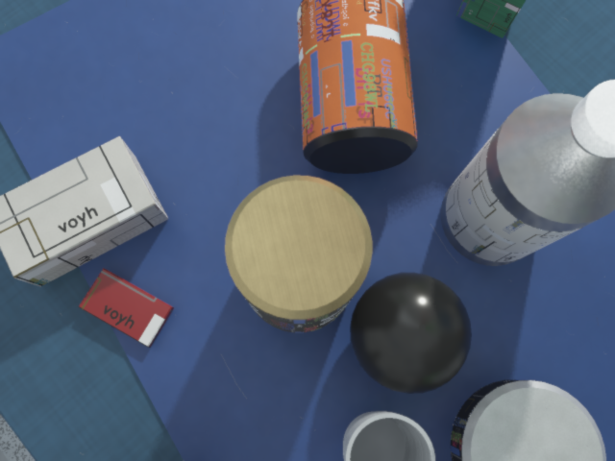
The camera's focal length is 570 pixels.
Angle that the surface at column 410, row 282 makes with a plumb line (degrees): 42
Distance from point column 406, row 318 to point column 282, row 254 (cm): 8
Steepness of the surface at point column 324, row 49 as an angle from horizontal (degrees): 36
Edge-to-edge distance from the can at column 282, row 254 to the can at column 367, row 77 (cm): 4
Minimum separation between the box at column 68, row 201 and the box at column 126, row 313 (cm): 1
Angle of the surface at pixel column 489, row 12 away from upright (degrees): 0
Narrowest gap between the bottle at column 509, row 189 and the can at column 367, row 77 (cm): 3
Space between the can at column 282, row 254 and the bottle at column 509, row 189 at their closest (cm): 7
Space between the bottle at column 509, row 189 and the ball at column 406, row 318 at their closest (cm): 3
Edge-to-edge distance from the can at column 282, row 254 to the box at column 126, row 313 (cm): 5
